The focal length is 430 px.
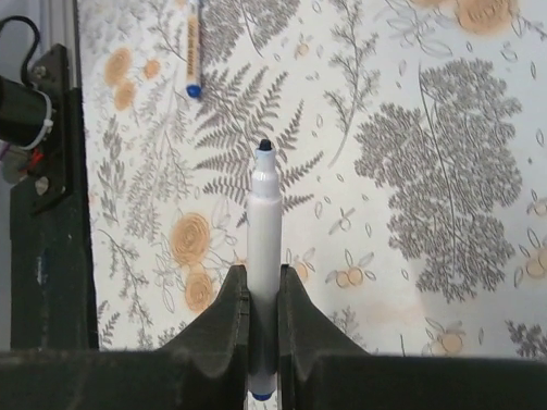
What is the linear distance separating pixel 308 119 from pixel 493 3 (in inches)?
4.79

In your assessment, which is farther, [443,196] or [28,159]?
[28,159]

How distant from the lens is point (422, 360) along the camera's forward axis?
0.034 m

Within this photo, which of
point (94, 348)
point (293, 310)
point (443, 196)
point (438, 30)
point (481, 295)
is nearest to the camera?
point (293, 310)

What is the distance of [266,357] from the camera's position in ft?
0.376

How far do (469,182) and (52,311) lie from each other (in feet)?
1.215

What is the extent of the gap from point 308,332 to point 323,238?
0.173 metres

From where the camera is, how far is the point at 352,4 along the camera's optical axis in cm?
28.9

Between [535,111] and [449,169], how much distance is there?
0.158ft

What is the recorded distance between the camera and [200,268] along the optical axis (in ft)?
1.009

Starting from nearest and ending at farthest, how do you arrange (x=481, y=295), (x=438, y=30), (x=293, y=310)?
1. (x=293, y=310)
2. (x=481, y=295)
3. (x=438, y=30)

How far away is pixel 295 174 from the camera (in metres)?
0.282

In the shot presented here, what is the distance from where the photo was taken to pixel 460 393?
0.107 ft

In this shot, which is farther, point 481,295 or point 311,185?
point 311,185

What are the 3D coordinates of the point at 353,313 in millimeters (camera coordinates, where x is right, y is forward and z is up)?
(45, 239, -61)

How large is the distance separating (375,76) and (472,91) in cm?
5.9

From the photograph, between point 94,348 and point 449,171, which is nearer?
point 449,171

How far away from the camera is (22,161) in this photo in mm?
478

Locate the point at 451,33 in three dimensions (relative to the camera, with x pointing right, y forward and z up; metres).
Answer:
(0.102, 0.247, 0.098)

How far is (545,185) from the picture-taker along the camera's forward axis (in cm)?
20.3

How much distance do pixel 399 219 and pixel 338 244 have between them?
0.038 metres

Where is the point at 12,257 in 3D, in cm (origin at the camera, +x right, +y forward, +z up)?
(-28.3, 45.6, -5.7)

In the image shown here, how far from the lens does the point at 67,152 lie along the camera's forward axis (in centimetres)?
43.8
